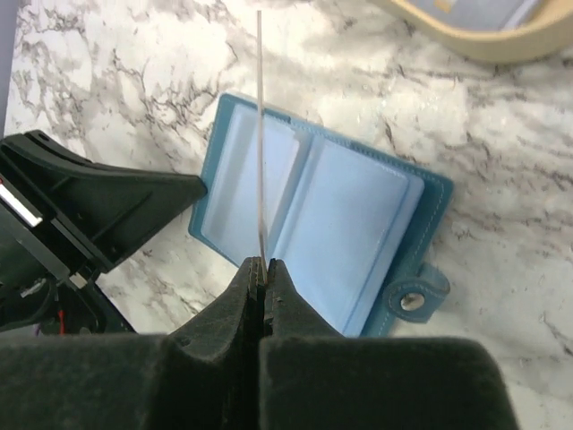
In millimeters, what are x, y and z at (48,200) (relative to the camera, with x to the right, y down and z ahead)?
(-144, -9, 231)

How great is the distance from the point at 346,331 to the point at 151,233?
0.14 m

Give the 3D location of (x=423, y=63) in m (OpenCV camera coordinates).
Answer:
(0.065, -0.072, 0.186)

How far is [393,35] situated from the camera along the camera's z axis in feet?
0.64

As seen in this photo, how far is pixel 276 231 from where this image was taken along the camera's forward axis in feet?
0.76

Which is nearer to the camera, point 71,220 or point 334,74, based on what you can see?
point 334,74

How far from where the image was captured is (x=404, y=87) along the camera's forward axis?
19.2 centimetres

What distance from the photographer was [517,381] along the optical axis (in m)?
0.17

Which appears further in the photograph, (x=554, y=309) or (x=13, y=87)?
(x=13, y=87)

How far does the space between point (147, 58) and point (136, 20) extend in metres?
0.04

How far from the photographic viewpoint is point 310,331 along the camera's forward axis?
0.08m

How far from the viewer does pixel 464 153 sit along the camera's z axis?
17.7 centimetres

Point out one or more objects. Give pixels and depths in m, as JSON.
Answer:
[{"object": "card holder", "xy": [320, 202], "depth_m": 0.213}]

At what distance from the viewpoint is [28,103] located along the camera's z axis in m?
0.47

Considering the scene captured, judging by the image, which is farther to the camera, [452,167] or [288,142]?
[288,142]

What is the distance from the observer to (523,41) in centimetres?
13.1

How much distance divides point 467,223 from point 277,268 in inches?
3.91

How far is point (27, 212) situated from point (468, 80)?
9.63 inches
